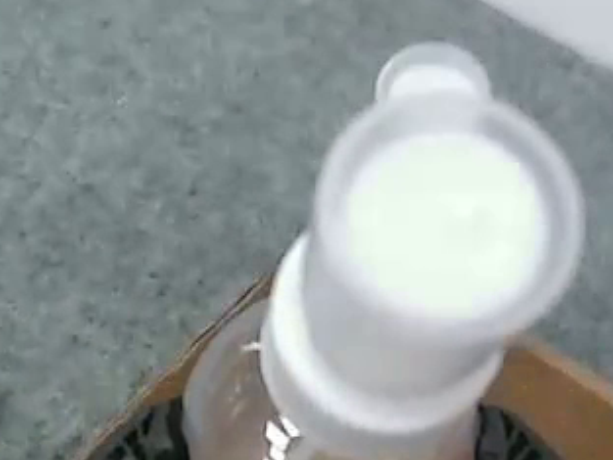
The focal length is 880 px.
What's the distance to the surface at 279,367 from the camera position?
I'd estimate 10.5 cm.
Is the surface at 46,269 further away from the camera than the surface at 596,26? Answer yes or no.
no
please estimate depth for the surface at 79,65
Roughly 34.8 cm.
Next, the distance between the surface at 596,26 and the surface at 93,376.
25.0 cm
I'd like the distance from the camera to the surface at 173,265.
About 29.4 cm.
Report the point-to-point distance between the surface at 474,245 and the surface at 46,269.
That's roughly 23.4 cm.
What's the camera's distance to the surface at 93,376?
26.8 cm, roughly.
